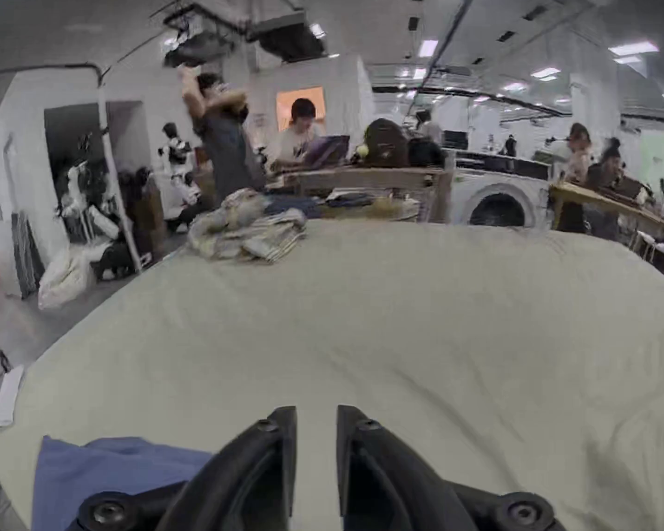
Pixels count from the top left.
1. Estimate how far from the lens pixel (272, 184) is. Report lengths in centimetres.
Looks like 151.4 centimetres.
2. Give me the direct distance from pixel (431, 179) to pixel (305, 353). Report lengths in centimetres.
About 131.7 centimetres, straight-line.
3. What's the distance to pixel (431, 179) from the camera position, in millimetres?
Approximately 1365 millimetres.
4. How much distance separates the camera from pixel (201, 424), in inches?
9.5 inches.
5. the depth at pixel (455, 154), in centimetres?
Looks like 118.6 centimetres.
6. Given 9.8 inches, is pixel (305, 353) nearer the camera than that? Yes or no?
No
